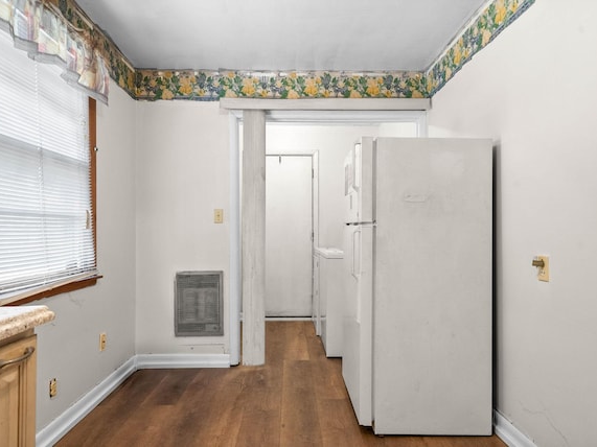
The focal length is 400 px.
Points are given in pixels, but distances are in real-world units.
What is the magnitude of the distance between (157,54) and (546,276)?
2830mm

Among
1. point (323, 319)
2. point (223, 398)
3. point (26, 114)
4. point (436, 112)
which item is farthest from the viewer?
point (323, 319)

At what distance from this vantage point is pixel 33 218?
1.90 meters

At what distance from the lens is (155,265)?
3.20 meters

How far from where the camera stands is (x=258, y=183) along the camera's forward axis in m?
3.23

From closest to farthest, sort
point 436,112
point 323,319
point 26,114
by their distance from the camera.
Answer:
point 26,114
point 436,112
point 323,319

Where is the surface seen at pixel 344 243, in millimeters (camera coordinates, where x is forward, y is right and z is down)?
(2870, 328, 146)

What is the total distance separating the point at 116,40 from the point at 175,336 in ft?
7.28

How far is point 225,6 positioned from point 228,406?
2.37 meters

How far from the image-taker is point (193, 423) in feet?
7.43

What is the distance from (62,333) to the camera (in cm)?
211

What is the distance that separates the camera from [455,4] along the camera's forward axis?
2274mm

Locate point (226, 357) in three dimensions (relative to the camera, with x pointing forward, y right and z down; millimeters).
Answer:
(3188, -575, 1069)

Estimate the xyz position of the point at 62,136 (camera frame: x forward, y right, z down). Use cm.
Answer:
(216, -128, -47)

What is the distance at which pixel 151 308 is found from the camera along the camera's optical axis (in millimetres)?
3190

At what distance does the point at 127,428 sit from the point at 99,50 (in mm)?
2239

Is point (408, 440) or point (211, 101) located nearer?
point (408, 440)

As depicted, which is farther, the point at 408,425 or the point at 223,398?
the point at 223,398

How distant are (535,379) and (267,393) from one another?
62.8 inches

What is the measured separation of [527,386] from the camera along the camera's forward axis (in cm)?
192

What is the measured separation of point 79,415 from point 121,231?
3.98ft

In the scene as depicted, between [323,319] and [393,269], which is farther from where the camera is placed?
[323,319]

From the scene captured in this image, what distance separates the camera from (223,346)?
321cm
